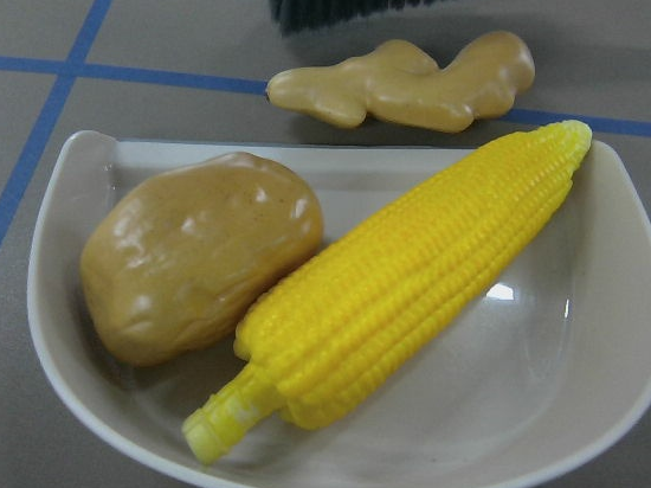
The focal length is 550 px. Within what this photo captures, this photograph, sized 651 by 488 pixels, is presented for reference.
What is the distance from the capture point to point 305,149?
27.1 centimetres

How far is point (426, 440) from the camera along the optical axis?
0.203 metres

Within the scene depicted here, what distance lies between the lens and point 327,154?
27.1cm

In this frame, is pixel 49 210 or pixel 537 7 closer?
pixel 49 210

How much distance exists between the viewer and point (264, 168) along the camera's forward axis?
20.7 centimetres

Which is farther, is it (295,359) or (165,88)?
(165,88)

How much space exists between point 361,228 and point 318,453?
0.084 m

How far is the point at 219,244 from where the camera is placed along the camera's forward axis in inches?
7.47

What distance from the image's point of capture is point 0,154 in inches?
10.62

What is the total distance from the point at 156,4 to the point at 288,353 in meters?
0.248

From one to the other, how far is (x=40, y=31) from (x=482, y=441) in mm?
313

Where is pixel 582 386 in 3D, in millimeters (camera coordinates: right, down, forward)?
(99, 55, 210)

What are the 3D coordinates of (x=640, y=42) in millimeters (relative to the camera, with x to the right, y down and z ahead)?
(184, -118, 322)

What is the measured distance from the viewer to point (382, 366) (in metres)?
0.188

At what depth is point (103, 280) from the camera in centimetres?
19.1

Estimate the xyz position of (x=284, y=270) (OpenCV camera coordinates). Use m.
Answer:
(-0.015, 0.010, 0.198)

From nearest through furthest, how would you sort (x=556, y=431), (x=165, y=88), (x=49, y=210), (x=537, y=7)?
(x=556, y=431) < (x=49, y=210) < (x=165, y=88) < (x=537, y=7)

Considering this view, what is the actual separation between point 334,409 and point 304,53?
0.207 m

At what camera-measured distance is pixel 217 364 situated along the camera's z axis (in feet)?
0.709

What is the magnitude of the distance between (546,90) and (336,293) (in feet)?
0.630

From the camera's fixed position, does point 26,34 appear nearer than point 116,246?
No

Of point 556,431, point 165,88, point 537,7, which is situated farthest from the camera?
point 537,7

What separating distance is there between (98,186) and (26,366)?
0.278 feet
